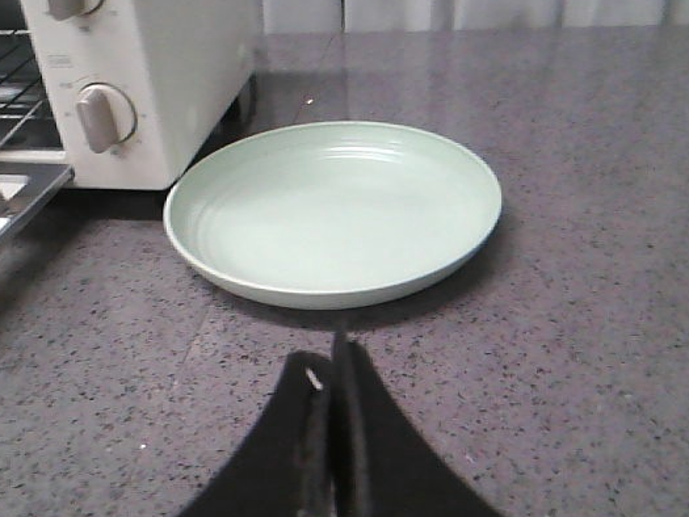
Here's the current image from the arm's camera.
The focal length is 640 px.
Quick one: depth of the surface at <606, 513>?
0.239 metres
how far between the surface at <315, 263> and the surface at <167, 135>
0.117 metres
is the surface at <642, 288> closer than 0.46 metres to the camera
yes
